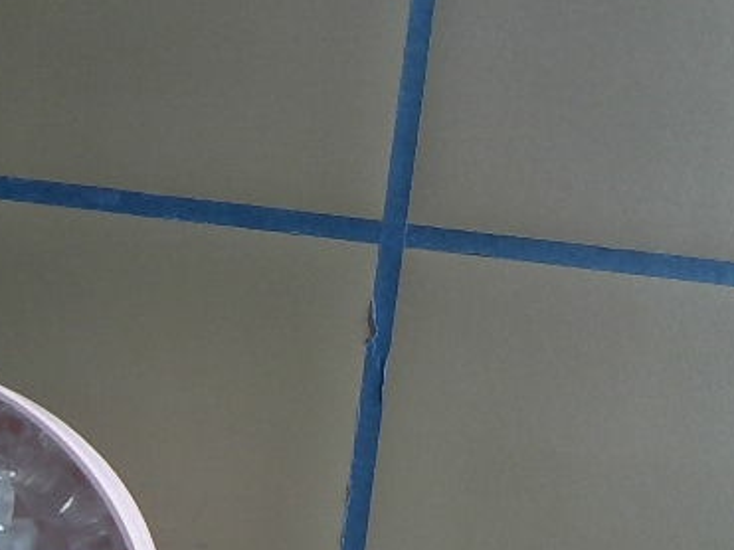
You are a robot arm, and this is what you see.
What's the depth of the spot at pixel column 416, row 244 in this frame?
Its depth is about 38.9cm.
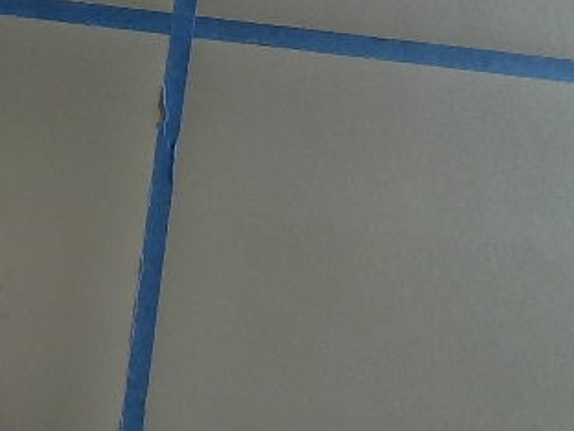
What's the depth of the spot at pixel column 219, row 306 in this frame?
Its depth is about 38.9cm.
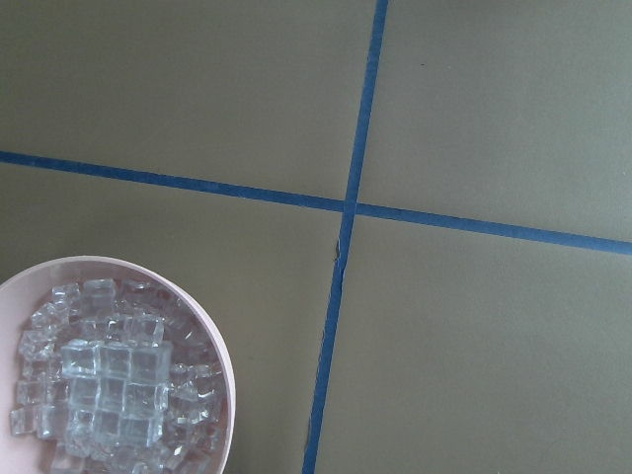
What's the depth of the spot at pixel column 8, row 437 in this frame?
Its depth is about 34.5cm.
